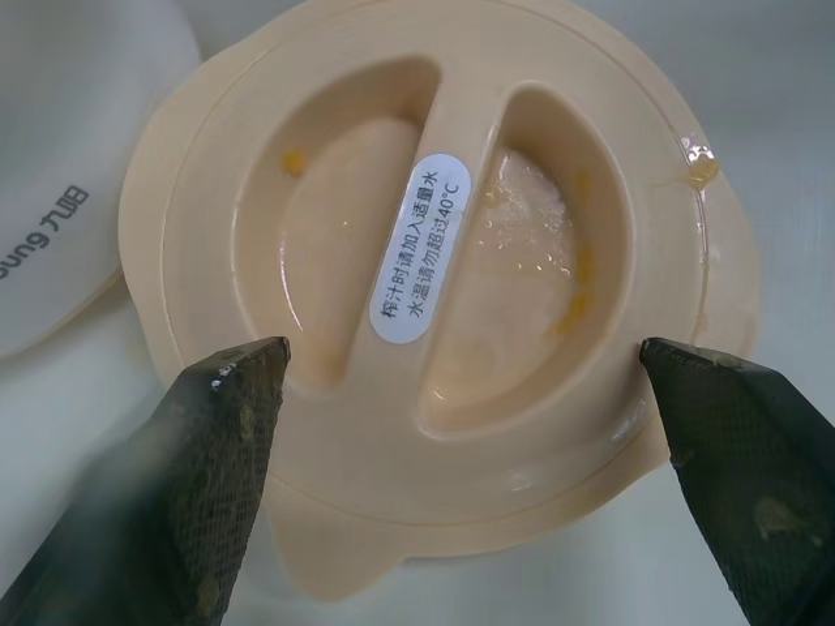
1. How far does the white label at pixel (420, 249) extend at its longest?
roughly 4.0 cm
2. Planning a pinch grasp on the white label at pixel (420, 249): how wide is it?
roughly 1.3 cm
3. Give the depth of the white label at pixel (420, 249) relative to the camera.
roughly 10.1 cm
